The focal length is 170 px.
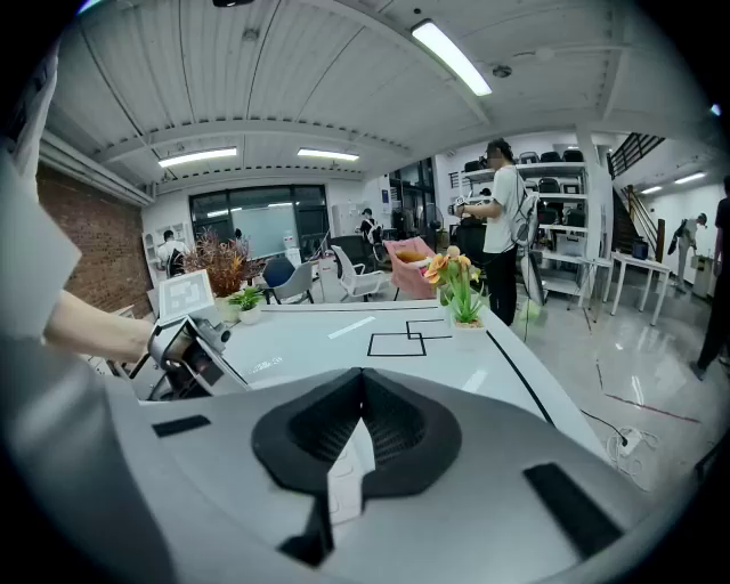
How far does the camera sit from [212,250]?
0.350 meters

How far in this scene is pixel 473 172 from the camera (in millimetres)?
2084

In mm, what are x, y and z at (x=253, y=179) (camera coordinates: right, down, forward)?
(-2531, -2407, 3173)

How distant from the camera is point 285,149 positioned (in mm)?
2602

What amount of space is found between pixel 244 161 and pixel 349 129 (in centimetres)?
215.7

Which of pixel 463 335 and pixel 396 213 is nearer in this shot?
pixel 463 335

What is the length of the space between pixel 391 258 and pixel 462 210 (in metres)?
0.981

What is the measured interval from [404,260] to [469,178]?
1968 mm

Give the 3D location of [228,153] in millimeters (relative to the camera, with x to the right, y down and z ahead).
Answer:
(-1932, -1872, 1693)

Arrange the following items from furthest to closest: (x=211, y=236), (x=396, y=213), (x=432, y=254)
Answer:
(x=396, y=213), (x=432, y=254), (x=211, y=236)

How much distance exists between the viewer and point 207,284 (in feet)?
0.531

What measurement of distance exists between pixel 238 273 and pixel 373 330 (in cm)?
40.3

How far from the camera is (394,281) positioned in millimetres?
2116

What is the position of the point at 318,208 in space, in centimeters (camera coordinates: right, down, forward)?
(-121.3, -204.7, 430.1)

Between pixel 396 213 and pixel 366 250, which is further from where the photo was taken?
pixel 396 213

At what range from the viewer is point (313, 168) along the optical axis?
370.7cm

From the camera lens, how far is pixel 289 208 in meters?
3.922

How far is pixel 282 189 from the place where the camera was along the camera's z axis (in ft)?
12.218

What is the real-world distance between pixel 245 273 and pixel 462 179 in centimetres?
338.1

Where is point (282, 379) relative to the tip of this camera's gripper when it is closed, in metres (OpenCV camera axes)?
(-0.117, 0.092, 0.120)

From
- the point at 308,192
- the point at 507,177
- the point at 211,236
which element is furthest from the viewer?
the point at 308,192

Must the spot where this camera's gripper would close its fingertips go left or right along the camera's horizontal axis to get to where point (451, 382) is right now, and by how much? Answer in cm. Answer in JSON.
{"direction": "right", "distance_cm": 12.1}

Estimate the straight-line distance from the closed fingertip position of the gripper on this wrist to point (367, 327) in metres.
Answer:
0.246

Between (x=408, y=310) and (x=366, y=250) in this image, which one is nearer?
(x=408, y=310)

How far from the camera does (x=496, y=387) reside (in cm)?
16.5

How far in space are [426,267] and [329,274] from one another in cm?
241.2

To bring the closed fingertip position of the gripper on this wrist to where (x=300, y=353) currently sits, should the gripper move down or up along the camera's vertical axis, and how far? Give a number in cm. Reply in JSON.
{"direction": "down", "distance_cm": 7.2}
